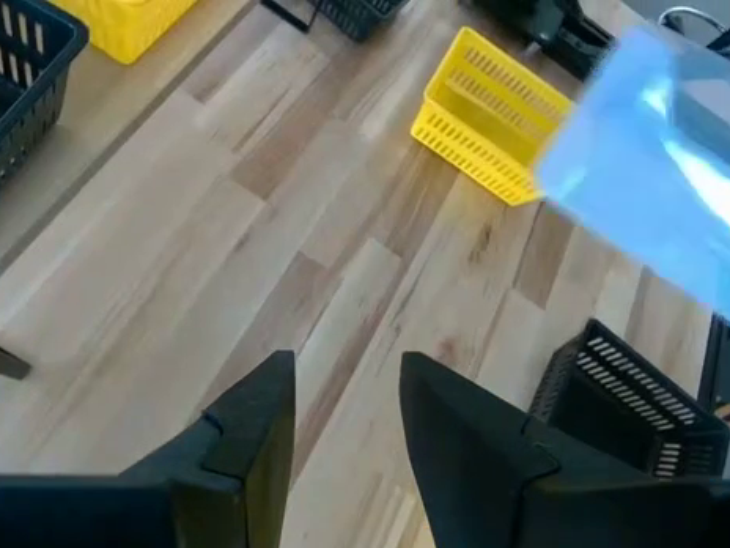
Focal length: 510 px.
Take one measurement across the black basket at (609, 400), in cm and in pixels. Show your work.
Physical size: about 15.5 cm
Edge pixels: (551, 361), (726, 451)
Size in the image = sqrt((726 - 551)^2 + (451 - 361)^2) = 197 px
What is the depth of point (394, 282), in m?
0.438
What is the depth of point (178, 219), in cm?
39.8
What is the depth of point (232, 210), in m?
0.414
